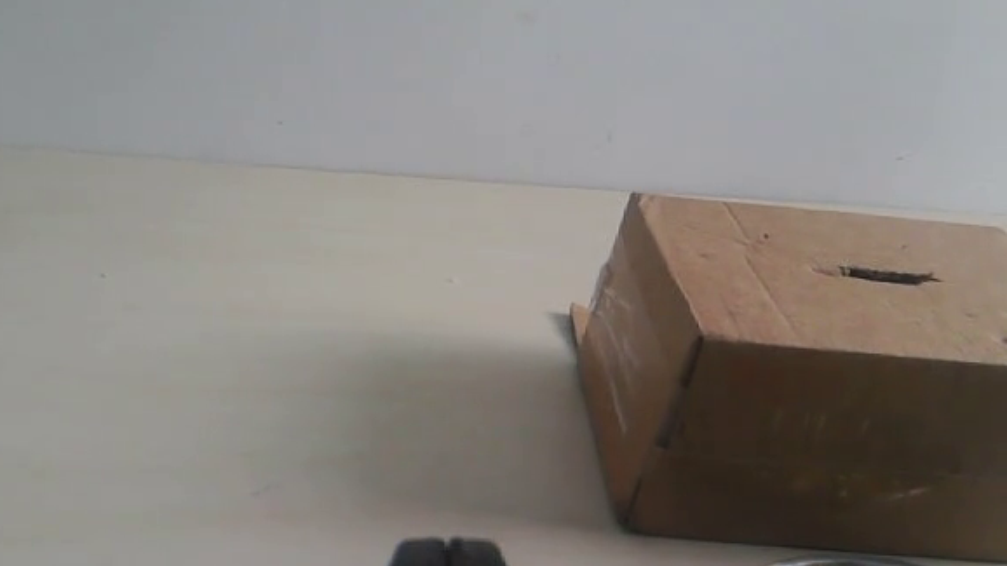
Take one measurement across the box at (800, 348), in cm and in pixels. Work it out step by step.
Real span: about 16.1 cm
Opposite edges: (786, 543), (811, 212)
Span in the image = sqrt((811 - 786)^2 + (543 - 212)^2) = 332 px
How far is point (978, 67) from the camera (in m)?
0.660
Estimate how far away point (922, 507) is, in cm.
37.0
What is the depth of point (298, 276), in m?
0.532
